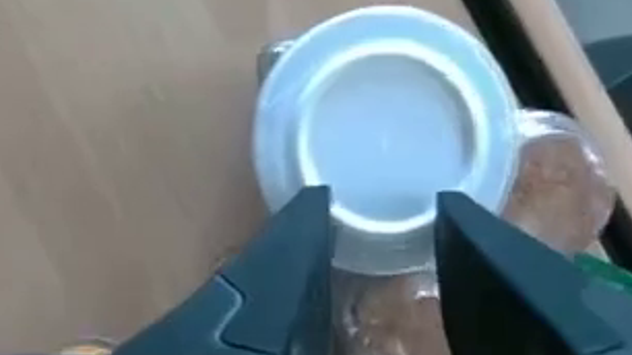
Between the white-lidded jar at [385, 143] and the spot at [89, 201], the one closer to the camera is the white-lidded jar at [385, 143].
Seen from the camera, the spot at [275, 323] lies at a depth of 0.066 meters.
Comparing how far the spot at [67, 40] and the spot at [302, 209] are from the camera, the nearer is the spot at [302, 209].
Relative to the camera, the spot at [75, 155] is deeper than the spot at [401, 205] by 0.091 meters.
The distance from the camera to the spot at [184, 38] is 0.205 meters.
